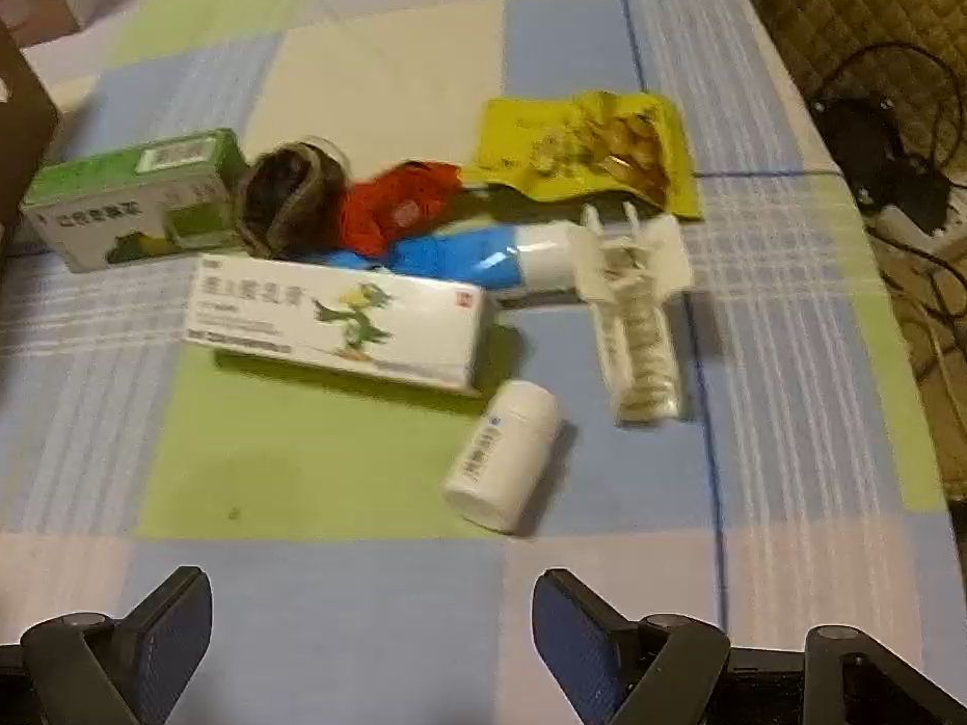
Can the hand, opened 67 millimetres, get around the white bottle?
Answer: Yes
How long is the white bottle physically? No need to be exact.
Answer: 50 millimetres
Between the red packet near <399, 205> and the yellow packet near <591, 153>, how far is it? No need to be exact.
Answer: 89 millimetres
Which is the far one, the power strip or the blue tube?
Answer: The power strip
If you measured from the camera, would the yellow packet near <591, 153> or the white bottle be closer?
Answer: The white bottle
